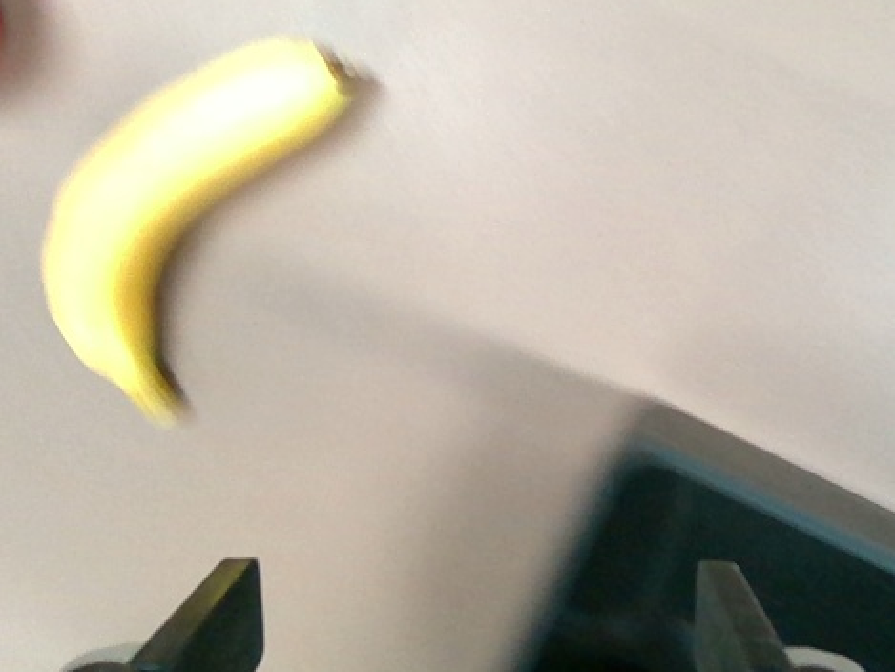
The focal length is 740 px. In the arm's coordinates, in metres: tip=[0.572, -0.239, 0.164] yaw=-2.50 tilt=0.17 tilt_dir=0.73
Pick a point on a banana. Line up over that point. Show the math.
Banana: pixel (228, 121)
Spot straight below the gripper: (564, 422)
Offset right in the picture ≈ -0.132 m
Offset up in the picture ≈ 0.131 m
Picture right, in the arm's axes = (cos(yaw), sin(yaw)) = (cos(-2.50), sin(-2.50)) = (-0.801, -0.598)
Picture up, in the arm's axes = (-sin(yaw), cos(yaw)) = (0.598, -0.801)
Move = offset right × picture right + offset up × picture up = -0.132 × (-0.801, -0.598) + 0.131 × (0.598, -0.801) = (0.184, -0.026) m
New position = tip + move = (0.572, -0.239) + (0.184, -0.026) = (0.756, -0.265) m
Length of the move = √(0.184² + (-0.026)²) = 0.186 m
Already lined up (within 0.02 m)? 0.186 ≥ 0.02, so no
